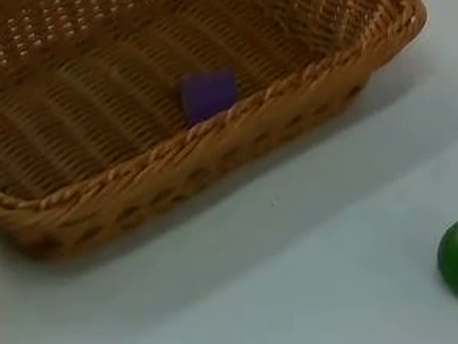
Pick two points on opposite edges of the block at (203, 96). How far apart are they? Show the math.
Physical size ~ 3.5 cm
Edge pixels: (181, 104), (237, 86)
Size in pixels = sqrt((237 - 181)**2 + (104 - 86)**2) = 59 px
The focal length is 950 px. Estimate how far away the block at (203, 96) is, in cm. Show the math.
Distance = focal length * physical size / size in pixels = 950 * 3.5 / 59 = 56.4 cm
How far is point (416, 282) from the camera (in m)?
0.50
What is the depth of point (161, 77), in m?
0.61
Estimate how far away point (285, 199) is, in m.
0.54
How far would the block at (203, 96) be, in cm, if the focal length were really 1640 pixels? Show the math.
Distance = focal length * physical size / size in pixels = 1640 * 3.5 / 59 = 97.3 cm
